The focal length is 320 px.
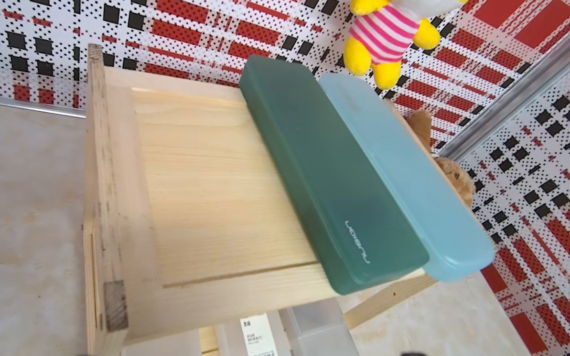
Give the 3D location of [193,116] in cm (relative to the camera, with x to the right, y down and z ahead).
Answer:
(-7.1, -4.4, 24.1)

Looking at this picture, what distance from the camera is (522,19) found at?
615 mm

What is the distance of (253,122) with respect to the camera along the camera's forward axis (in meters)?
0.272

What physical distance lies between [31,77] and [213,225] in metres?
0.432

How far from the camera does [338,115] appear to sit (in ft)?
0.950

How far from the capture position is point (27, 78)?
426 millimetres

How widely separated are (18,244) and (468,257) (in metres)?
0.426

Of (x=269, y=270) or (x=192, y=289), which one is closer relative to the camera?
(x=192, y=289)

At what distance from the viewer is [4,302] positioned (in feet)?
0.905

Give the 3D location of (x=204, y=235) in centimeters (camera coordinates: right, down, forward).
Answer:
(-4.7, 3.2, 18.1)

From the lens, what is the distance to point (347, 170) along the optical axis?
0.249 metres

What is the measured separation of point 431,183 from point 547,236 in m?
0.550

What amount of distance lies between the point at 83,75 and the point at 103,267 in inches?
16.85

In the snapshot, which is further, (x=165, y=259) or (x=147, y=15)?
(x=147, y=15)

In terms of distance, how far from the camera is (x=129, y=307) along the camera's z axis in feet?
0.447

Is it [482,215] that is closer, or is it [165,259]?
[165,259]

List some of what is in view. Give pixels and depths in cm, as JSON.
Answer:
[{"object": "pale wooden shelf", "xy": [206, 183], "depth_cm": 20.7}]

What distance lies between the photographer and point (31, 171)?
1.194 feet
